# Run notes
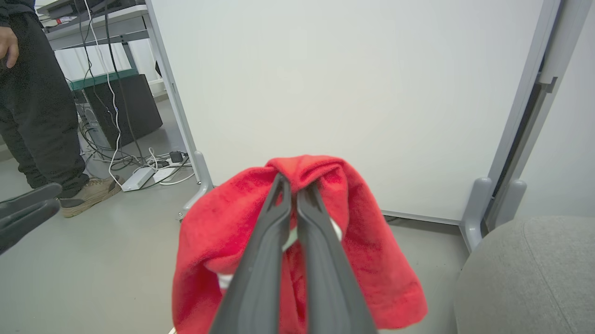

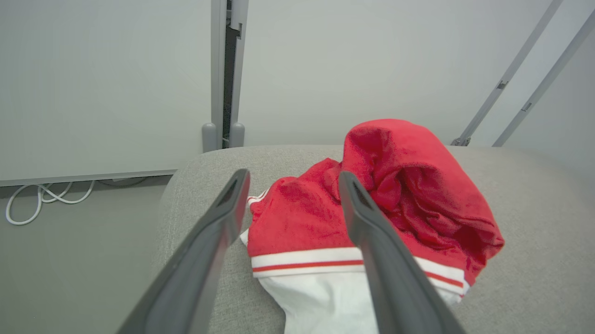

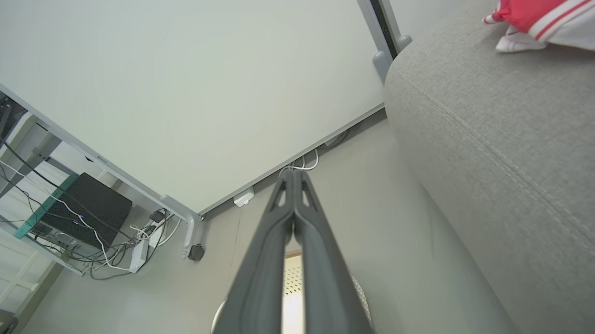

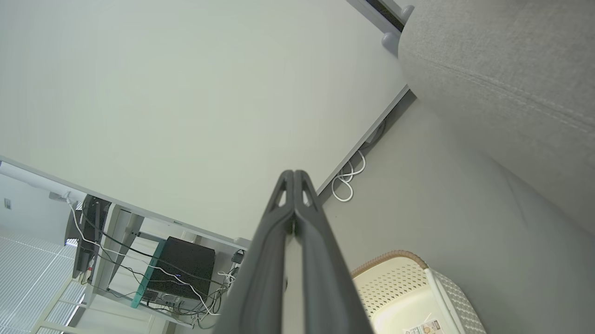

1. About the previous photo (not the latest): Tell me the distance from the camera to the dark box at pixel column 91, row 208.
64.6 inches
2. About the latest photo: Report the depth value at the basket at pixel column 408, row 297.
19.0 inches
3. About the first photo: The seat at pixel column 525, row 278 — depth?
10.7 inches
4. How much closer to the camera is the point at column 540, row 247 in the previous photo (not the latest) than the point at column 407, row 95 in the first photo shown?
15.6 inches
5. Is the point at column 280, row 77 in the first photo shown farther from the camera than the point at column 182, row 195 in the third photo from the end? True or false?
true
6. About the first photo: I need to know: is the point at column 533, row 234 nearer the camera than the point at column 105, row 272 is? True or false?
true
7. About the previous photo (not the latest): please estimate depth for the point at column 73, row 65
23.2 inches
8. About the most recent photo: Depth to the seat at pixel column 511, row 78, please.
7.1 inches
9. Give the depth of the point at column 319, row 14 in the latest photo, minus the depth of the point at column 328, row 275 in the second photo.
15.9 inches
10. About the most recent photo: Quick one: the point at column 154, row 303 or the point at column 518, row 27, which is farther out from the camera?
the point at column 154, row 303
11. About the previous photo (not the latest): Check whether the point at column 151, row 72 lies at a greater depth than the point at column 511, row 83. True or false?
true
